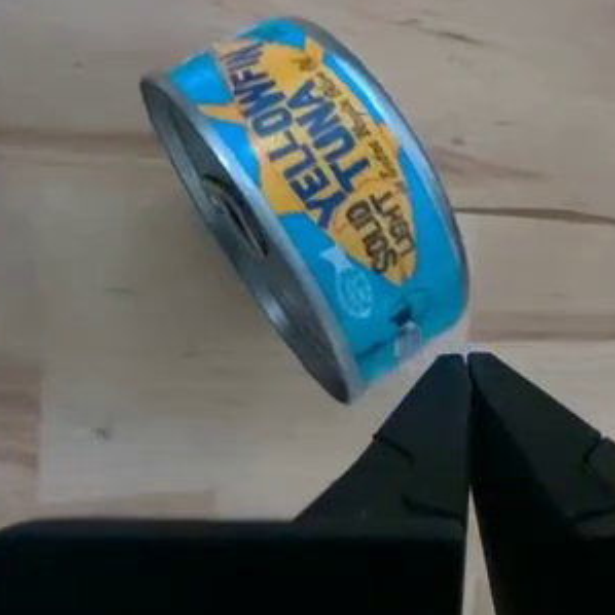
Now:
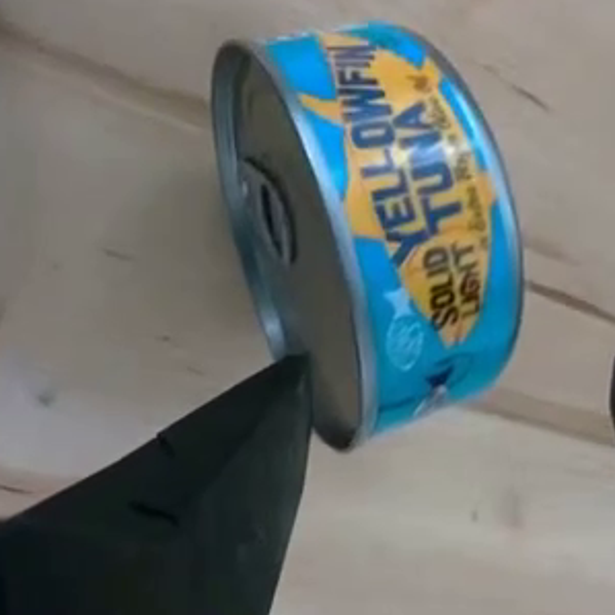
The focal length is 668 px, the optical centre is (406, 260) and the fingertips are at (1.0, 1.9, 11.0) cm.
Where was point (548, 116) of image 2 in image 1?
[485, 49]
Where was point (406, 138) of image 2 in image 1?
[302, 116]
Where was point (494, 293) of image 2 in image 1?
[424, 227]
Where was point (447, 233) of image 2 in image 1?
[362, 187]
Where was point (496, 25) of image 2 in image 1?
out of view
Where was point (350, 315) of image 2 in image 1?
[299, 283]
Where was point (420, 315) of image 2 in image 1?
[360, 265]
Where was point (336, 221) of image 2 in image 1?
[258, 206]
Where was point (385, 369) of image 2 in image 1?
[346, 321]
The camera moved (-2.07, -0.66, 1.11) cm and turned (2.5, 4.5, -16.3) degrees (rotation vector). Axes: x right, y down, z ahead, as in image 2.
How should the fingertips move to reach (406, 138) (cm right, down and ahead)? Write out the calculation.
Match in image 1: (302, 116)
Lens distortion: small
Without the rotation = (302, 116) rotated by (-2.5, -4.5, 16.3) degrees = (290, 113)
Shift in x = 290 - 406 = -116 px
Pixels from centre = 290 - 406 = -116 px
Depth = (focal length · move right - pixels from centre · move ahead) / shift = (668 · (-2.07) - (-116) · 1.11) / (-116) = (-1382.76 - (-128.76)) / (-116) = -1254 / (-116) = 10.8 cm
Right of the camera = (x - centre x) · depth / focal length = (406 - 406) · 10.8 / 668 = 0.0 cm
Down from the camera = (y - centre y) · depth / focal length = (138 - 260) · 10.8 / 668 = -2.0 cm
Offset = (right, down, depth) - fingertips = (0.0, -2.0, 10.8) - (1.0, 1.9, 11.0) = (-1.0, -3.9, -0.2) cm
Between the fingers? no
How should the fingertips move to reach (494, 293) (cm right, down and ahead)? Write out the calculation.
Match in image 1: (424, 227)
Lens distortion: small
Without the rotation = (424, 227) rotated by (-2.5, -4.5, 16.3) degrees = (377, 255)
Shift in x = 377 - 494 = -117 px
Pixels from centre = 377 - 406 = -29 px
Depth = (focal length · move right - pixels from centre · move ahead) / shift = (668 · (-2.07) - (-29) · 1.11) / (-117) = (-1382.76 - (-32.19)) / (-117) = -1350.57 / (-117) = 11.5 cm
Right of the camera = (x - centre x) · depth / focal length = (494 - 406) · 11.5 / 668 = 1.5 cm
Down from the camera = (y - centre y) · depth / focal length = (293 - 260) · 11.5 / 668 = 0.6 cm
Offset = (right, down, depth) - fingertips = (1.5, 0.6, 11.5) - (1.0, 1.9, 11.0) = (0.5, -1.3, 0.5) cm
Between the fingers? maybe
